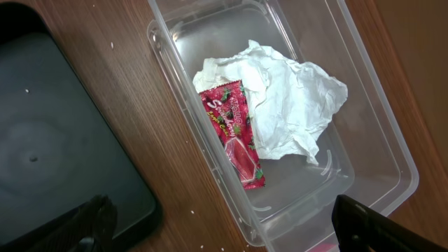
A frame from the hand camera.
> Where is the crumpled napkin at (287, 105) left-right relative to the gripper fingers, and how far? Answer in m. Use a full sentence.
The off-center distance of the crumpled napkin at (287, 105) from the gripper centerline is 0.084 m to the right.
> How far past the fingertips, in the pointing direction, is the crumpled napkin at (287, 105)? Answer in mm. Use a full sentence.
The crumpled napkin at (287, 105) lies ahead of the gripper tips, along the gripper axis, by 216 mm.
